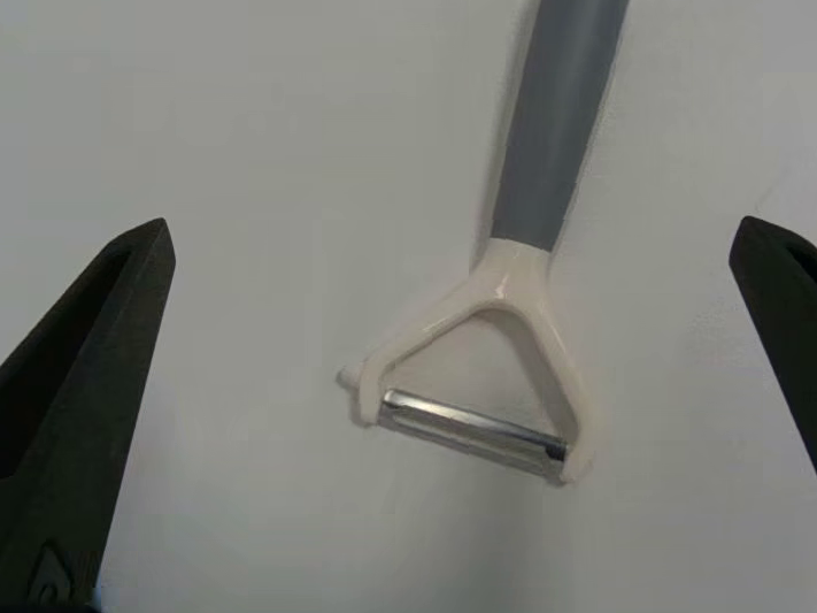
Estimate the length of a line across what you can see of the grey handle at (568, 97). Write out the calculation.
Physical size ≈ 2.2 cm
Edges: (521, 86), (599, 105)
Apparent size = √((599 − 521)² + (105 − 86)²) = 80 px
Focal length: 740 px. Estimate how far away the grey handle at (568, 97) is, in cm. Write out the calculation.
Depth = focal length × physical size ÷ apparent size = 740 × 2.2 ÷ 80 = 20.4 cm
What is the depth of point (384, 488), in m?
0.215
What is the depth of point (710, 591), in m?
0.198
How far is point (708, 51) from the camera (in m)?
0.217
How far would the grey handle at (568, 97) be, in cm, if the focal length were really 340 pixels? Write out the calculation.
Depth = focal length × physical size ÷ apparent size = 340 × 2.2 ÷ 80 = 9.4 cm
